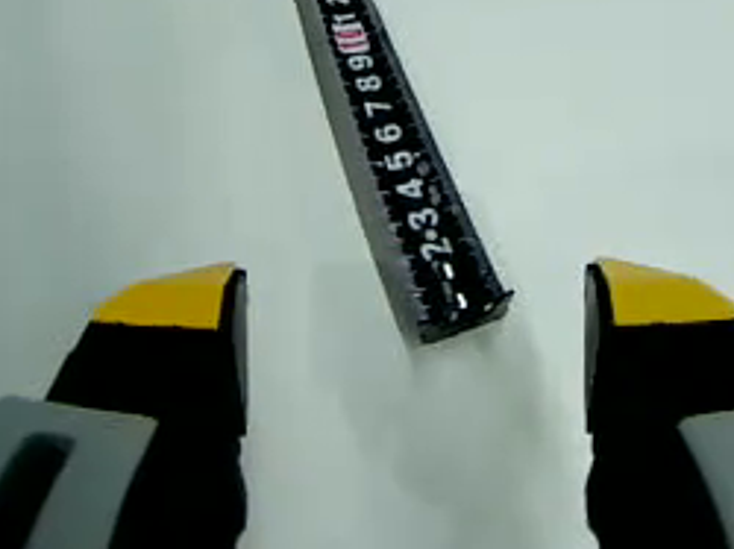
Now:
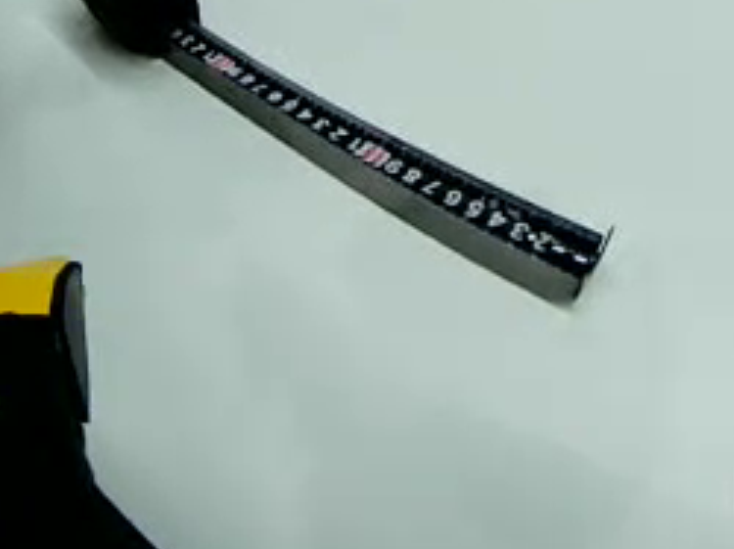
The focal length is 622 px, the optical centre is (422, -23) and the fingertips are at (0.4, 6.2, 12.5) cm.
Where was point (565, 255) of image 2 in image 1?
[449, 283]
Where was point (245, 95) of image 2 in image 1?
out of view
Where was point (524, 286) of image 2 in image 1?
[386, 295]
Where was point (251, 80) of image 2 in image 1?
out of view
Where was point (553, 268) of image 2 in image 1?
[419, 290]
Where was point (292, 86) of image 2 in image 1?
out of view
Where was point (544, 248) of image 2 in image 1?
[432, 258]
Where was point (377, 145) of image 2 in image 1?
[365, 31]
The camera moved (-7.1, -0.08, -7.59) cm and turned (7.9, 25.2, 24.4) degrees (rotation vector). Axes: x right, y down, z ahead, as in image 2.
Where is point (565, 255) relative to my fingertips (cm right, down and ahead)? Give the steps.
Same point in image 1: (449, 283)
Lens distortion: noticeable, but triangulation still works here
Without the rotation = (449, 283) rotated by (-7.9, -25.2, -24.4) degrees = (327, 426)
Parallax in x = 327 − 565 = -238 px
Pixels from centre = 327 − 422 = -95 px
Depth = (focal length × move right − pixels from centre × move ahead) ÷ parallax = (622 × (-7.1) − (-95) × (-7.59)) ÷ (-238) = (-4416.2 − 721.05) ÷ (-238) = -5137.25 ÷ (-238) = 21.6 cm
Right of the camera ≈ 5.4 cm
Down from the camera ≈ 10.6 cm
Offset = (right, down, depth) − fingertips = (5.4, 10.6, 21.6) − (0.4, 6.2, 12.5) = (5.0, 4.4, 9.1) cm
Between the fingers? no
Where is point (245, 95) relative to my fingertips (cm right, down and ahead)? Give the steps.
Same point in image 1: out of view, so can't triangulate
Depth by eye ≈ 28.1 cm
Right of the camera ≈ -8.4 cm
Down from the camera ≈ 5.5 cm
Offset = (right, down, depth) − fingertips = (-8.4, 5.5, 28.1) − (0.4, 6.2, 12.5) = (-8.8, -0.7, 15.6) cm
Between the fingers? no
